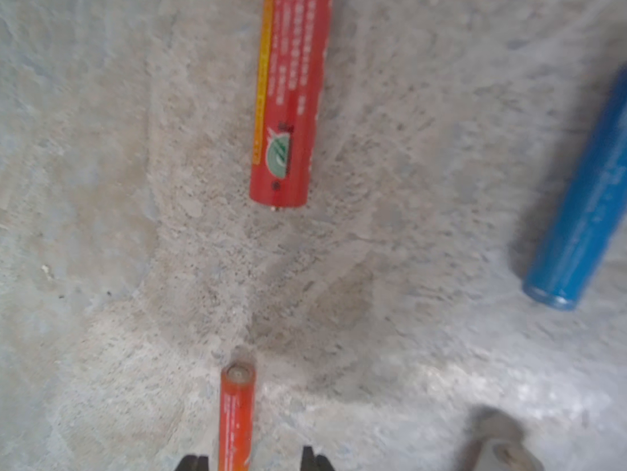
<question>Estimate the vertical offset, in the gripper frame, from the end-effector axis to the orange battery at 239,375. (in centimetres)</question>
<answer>0.7 cm up.</answer>
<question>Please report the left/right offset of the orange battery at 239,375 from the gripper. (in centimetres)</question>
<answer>0.6 cm to the left.</answer>
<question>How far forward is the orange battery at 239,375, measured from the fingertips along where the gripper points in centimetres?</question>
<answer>2.1 cm.</answer>
